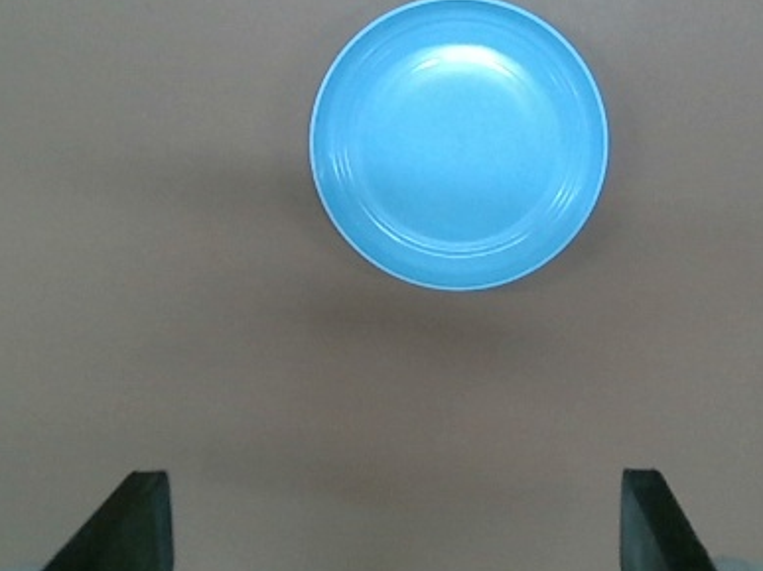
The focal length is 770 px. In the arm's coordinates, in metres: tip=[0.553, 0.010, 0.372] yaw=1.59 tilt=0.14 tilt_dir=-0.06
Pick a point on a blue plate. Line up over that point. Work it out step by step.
Blue plate: at (456, 142)
Where the gripper would land: (436, 164)
Error right in the picture ≈ 0.014 m
Error up in the picture ≈ 0.015 m
Picture right, in the arm's axes = (cos(yaw), sin(yaw)) = (cos(1.59), sin(1.59)) = (-0.019, 1.000)
Picture up, in the arm's axes = (-sin(yaw), cos(yaw)) = (-1.000, -0.019)
Move = error right · picture right + error up · picture up = 0.014 · (-0.019, 1.000) + 0.015 · (-1.000, -0.019) = (-0.015, 0.014) m
Target = tip + move = (0.553, 0.010) + (-0.015, 0.014) = (0.538, 0.024) m
Distance to move = √((-0.015)² + 0.014²) = 0.021 m
Lined up already (within 0.02 m)? 0.021 ≥ 0.02, so no
